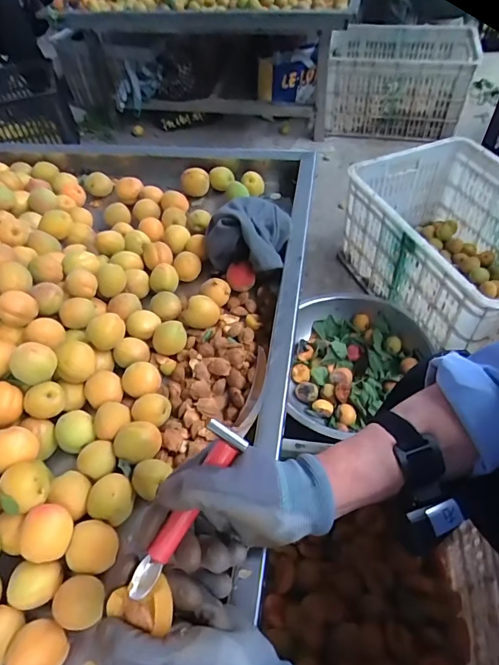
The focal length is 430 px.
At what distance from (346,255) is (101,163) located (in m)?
0.660

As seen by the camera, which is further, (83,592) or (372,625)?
(372,625)

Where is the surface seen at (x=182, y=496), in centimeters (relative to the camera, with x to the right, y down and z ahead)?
(-4.5, 11.1, 29.1)

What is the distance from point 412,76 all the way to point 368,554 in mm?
1430

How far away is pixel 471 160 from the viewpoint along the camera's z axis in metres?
1.056

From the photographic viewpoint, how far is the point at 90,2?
1634 mm

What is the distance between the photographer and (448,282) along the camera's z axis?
834mm

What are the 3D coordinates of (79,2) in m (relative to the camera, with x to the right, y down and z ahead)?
(-0.638, -1.235, 1.609)

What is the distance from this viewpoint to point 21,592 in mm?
381

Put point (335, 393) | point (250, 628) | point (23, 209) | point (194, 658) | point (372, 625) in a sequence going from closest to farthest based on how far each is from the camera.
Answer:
point (194, 658)
point (250, 628)
point (372, 625)
point (23, 209)
point (335, 393)

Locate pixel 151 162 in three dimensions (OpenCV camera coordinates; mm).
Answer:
(-187, -324, 816)

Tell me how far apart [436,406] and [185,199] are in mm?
560

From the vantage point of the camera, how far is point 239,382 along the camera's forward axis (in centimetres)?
52.0

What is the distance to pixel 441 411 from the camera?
35.8 cm

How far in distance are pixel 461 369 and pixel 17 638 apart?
435 millimetres

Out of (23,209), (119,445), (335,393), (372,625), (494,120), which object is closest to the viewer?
(119,445)

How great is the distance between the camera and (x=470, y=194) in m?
1.128

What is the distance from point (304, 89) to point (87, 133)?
3.390ft

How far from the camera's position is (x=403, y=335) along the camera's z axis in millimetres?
982

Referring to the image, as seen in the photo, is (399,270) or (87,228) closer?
(87,228)

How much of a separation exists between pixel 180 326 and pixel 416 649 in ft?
1.792

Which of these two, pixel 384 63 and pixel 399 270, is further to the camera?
pixel 384 63

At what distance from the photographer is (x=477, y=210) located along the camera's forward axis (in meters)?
1.124
